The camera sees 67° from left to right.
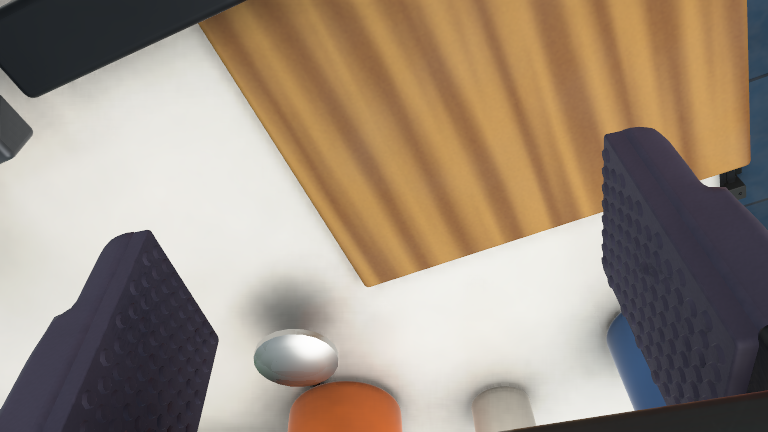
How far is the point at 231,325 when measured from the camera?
0.379 m

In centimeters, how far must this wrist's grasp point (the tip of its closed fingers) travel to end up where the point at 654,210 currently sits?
5.7

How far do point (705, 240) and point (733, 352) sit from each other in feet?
0.059

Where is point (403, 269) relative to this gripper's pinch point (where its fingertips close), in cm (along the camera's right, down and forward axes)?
(1.1, 2.4, 21.1)

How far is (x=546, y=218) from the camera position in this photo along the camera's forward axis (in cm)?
32.1

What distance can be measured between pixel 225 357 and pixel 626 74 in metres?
0.303

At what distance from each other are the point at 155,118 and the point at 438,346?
0.233 meters

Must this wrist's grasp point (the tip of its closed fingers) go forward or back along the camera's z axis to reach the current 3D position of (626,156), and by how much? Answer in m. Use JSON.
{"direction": "back", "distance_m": 0.025}

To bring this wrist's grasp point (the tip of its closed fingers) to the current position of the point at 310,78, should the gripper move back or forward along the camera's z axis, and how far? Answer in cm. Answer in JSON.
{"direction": "forward", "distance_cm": 13.3}

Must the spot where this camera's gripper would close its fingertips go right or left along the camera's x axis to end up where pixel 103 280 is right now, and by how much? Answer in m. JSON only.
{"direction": "left", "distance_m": 0.055}

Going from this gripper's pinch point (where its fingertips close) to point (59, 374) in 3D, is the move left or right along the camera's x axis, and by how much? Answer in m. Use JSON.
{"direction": "left", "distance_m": 0.054}

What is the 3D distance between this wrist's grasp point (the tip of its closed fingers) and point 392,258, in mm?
206

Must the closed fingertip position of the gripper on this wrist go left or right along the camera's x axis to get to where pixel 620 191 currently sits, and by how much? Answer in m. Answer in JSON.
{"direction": "right", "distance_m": 0.044}

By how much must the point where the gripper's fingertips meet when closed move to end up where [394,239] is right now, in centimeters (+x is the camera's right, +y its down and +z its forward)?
(0.5, 0.6, 19.6)

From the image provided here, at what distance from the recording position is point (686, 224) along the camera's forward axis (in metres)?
0.091

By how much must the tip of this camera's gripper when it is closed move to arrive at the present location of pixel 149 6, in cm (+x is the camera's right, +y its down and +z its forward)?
(-8.7, -8.5, 8.4)

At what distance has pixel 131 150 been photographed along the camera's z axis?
29.4 cm

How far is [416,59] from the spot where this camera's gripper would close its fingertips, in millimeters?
151

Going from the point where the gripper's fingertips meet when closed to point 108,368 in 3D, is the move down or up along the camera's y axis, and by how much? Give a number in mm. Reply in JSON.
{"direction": "down", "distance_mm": 19}

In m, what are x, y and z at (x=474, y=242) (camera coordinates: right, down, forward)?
(0.051, 0.015, 0.330)
